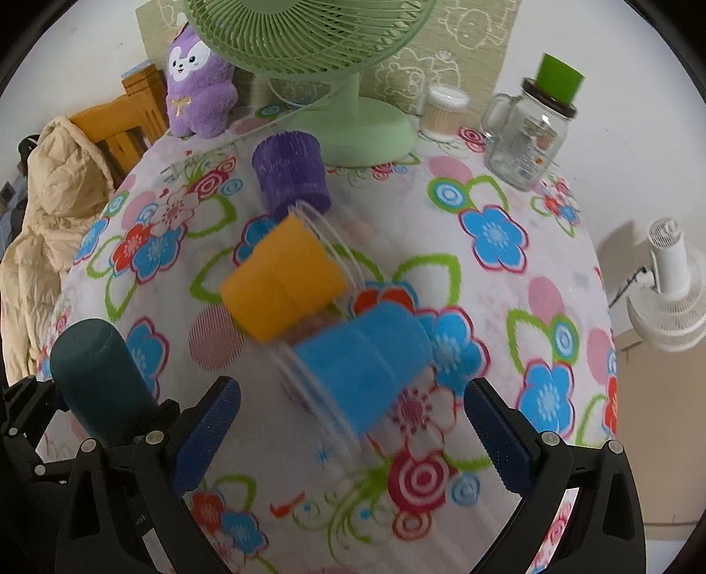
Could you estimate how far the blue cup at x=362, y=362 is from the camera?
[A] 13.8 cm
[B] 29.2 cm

[A]

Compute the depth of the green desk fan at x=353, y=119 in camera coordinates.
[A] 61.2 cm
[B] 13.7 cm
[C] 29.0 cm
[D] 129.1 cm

[C]

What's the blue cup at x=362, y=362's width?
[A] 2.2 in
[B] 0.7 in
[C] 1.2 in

[A]

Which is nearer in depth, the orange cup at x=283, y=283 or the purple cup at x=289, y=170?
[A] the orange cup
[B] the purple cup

[A]

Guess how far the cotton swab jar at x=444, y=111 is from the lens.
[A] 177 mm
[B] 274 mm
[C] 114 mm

[B]

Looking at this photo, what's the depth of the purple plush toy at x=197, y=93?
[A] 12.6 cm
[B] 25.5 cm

[B]

